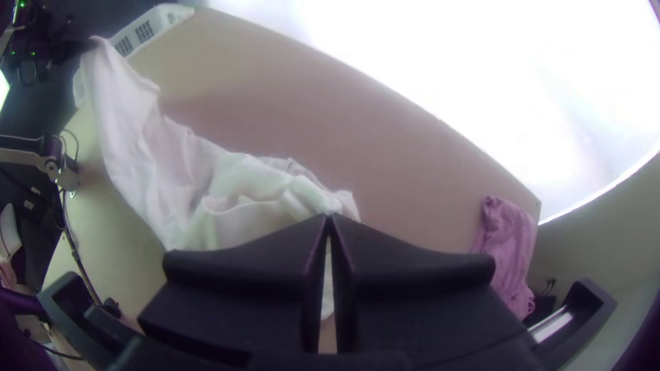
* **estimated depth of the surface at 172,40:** 55.4 cm
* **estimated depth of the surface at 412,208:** 37.1 cm
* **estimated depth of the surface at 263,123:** 42.5 cm
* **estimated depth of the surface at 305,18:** 73.9 cm
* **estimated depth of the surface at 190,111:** 42.5 cm
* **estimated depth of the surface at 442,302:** 3.6 cm
